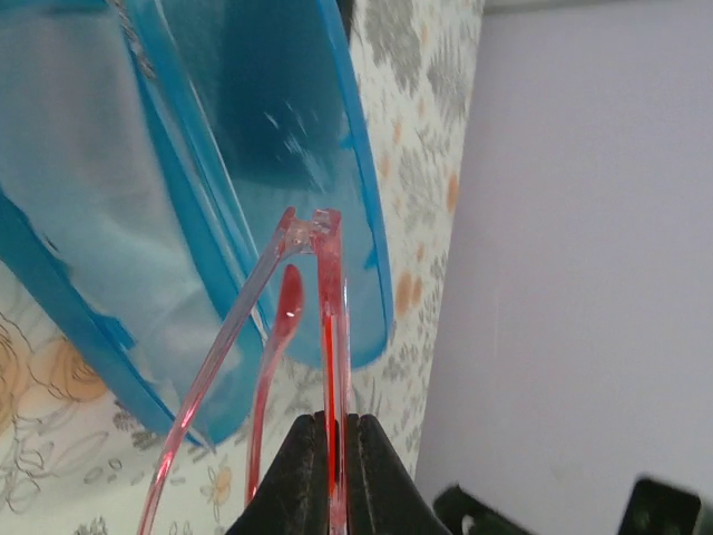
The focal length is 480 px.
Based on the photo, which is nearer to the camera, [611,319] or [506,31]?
[611,319]

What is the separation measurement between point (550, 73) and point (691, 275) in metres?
0.284

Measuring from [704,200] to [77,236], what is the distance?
0.605 m

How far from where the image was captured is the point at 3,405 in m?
0.125

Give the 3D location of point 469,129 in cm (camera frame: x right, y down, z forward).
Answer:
(14.5, -17.8, 63.1)

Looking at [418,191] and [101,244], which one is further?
[418,191]

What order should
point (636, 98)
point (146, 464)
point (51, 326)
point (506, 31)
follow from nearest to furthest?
point (51, 326) → point (146, 464) → point (636, 98) → point (506, 31)

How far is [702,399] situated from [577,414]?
0.390ft

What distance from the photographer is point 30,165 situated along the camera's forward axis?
124 mm

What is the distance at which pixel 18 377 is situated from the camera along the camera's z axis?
128 mm

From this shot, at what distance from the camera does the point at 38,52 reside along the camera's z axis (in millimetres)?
122

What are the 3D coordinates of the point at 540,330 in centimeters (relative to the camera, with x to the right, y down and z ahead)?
(21.4, 7.3, 57.6)

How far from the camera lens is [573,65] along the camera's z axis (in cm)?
59.6

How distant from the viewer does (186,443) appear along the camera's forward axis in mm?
193

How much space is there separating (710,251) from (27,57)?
24.14 inches

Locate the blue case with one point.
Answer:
(298,112)

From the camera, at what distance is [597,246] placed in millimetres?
565

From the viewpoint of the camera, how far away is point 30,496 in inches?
5.34
